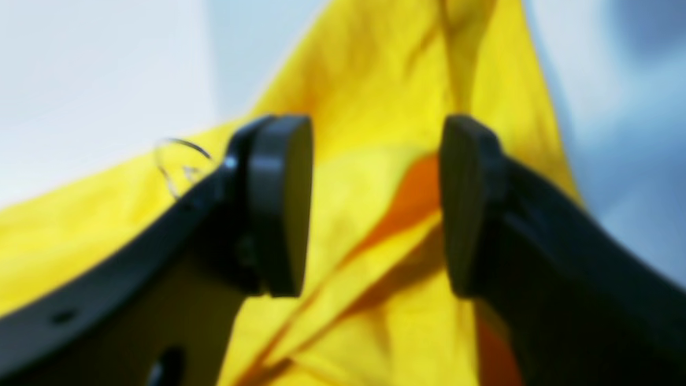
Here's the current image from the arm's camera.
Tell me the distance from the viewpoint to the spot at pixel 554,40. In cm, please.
18.6 cm
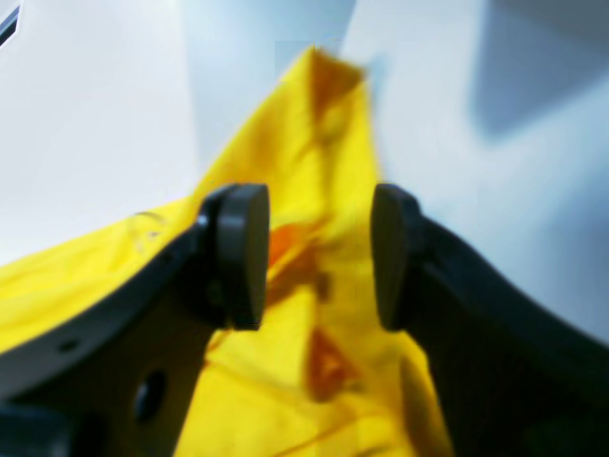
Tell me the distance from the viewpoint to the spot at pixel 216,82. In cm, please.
31.0 cm
